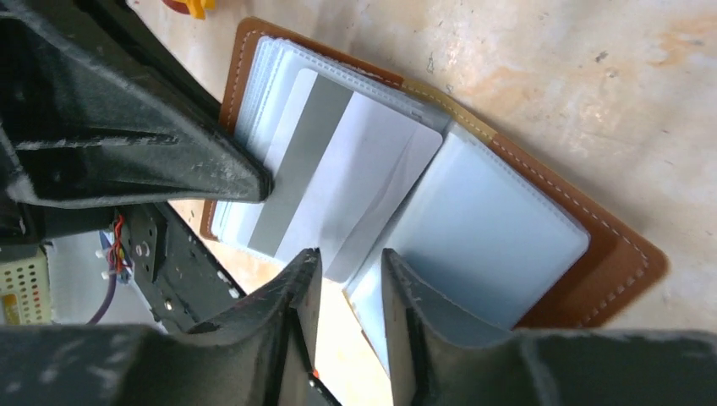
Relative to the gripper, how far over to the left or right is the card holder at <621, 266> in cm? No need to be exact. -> 8 cm to the right
